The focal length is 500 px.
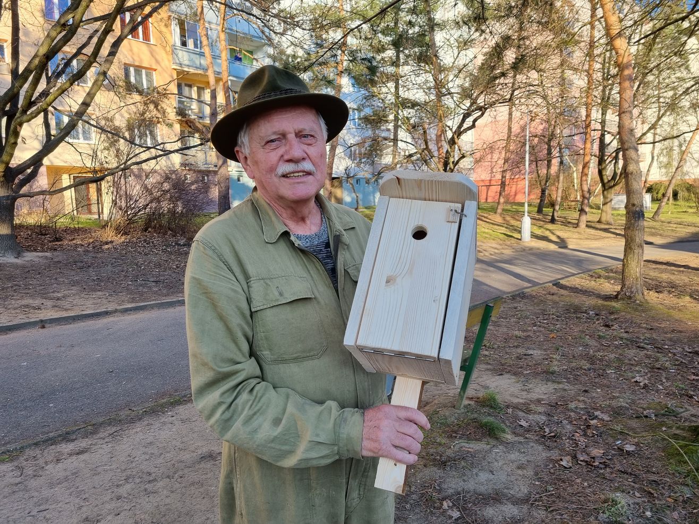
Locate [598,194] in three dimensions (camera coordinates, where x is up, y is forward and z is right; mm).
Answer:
(4805, 35656, 17587)

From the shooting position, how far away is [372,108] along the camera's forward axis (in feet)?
49.3

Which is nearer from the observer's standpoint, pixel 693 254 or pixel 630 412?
pixel 630 412

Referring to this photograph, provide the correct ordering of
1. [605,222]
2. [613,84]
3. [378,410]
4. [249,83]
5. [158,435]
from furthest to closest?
1. [605,222]
2. [613,84]
3. [158,435]
4. [249,83]
5. [378,410]

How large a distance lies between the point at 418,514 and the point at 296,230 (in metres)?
2.15

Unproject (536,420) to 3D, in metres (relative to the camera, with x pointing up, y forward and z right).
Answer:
(-1.27, 4.05, 1.50)

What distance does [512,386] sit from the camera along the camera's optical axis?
15.8ft

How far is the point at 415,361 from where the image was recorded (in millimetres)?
1316

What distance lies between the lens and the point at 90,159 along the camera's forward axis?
19.4 meters

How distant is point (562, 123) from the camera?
17.8 metres

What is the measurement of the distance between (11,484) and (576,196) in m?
35.3

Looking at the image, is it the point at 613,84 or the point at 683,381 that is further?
the point at 613,84

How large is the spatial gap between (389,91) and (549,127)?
8654 millimetres

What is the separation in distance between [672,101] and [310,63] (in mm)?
7995

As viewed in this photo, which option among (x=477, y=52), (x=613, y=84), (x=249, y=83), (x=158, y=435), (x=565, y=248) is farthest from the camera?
(x=565, y=248)

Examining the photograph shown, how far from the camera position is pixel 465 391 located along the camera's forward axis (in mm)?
3770

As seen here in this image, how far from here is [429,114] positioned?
13.9 meters

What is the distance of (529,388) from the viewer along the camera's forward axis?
4.76 metres

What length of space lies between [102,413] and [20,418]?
691 mm

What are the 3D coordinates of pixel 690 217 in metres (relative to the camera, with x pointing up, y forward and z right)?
(2.32, 26.52, 17.91)

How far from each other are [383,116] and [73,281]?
30.4ft

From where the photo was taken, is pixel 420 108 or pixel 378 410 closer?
pixel 378 410

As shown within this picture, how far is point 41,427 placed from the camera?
4.32 m
